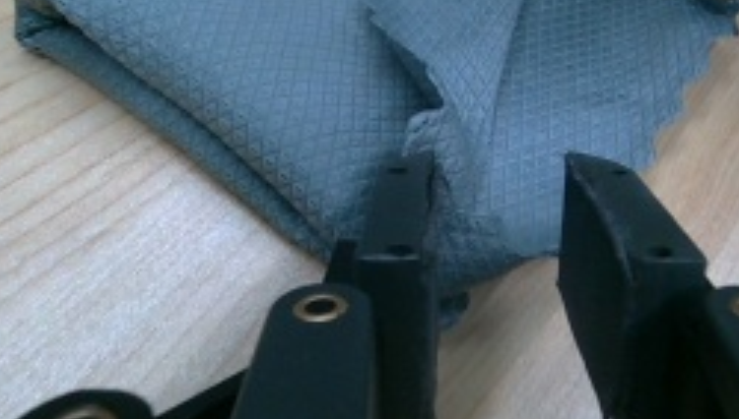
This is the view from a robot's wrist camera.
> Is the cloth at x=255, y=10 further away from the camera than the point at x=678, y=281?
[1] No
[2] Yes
[2]
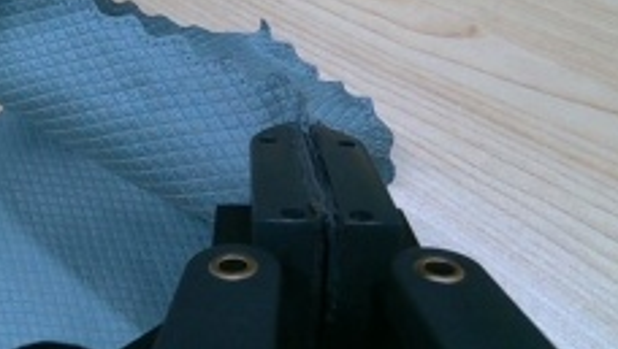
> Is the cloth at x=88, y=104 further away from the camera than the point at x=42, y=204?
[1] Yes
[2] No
[2]
